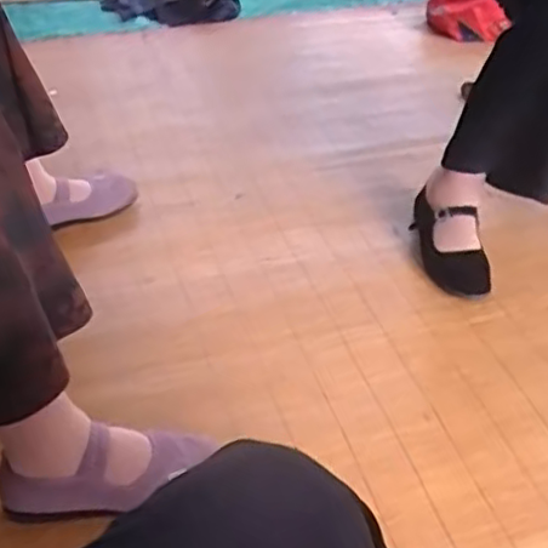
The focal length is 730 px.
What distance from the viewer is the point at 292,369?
94.2 centimetres

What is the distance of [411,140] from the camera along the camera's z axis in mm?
1369

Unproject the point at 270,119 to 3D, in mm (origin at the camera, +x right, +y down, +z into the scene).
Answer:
(-6, -298, 1398)

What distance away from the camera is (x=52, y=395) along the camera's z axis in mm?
683

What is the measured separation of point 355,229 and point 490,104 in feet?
0.92

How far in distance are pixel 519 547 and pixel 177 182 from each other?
0.75 m

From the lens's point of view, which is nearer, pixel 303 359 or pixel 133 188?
pixel 303 359

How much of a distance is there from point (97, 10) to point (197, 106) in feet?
1.77

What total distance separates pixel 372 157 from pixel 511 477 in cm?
65.9

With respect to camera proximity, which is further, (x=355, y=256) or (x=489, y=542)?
(x=355, y=256)

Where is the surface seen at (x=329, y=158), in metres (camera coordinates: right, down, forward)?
(0.099, -0.209, 1.317)

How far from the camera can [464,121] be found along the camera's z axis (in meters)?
1.06

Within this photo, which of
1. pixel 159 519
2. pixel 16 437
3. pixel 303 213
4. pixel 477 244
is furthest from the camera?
pixel 303 213

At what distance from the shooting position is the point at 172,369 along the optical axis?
0.94 metres

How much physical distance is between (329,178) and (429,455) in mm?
561

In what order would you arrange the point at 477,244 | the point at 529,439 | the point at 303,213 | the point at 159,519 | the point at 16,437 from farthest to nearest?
the point at 303,213 → the point at 477,244 → the point at 529,439 → the point at 16,437 → the point at 159,519

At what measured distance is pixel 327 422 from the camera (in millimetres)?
889

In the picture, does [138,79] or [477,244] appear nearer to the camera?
[477,244]

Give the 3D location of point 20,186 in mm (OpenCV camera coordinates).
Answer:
(-229, -79, 647)

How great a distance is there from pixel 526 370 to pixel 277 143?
614 mm

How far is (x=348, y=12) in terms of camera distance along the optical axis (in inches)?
71.84

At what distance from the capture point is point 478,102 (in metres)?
1.03

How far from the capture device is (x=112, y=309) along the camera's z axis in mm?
999
